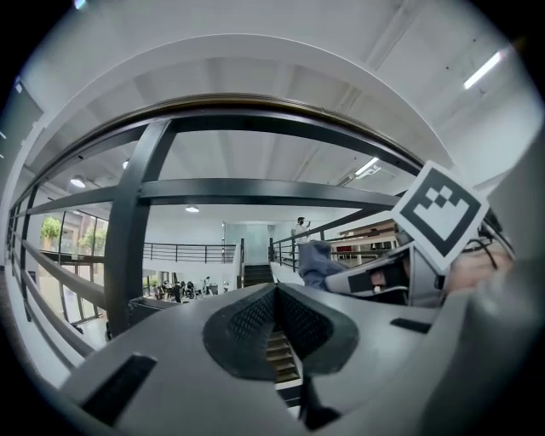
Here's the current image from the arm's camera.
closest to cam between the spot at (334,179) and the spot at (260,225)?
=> The spot at (334,179) is nearer.
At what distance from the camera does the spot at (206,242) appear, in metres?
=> 6.04 metres.
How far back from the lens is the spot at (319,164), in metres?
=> Roughly 4.24 metres.
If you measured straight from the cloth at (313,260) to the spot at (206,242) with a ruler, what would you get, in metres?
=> It's about 6.91 metres.
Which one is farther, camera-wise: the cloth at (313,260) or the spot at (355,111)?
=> I think the spot at (355,111).
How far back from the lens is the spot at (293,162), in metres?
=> 4.44 metres, roughly.
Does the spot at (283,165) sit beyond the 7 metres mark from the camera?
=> No
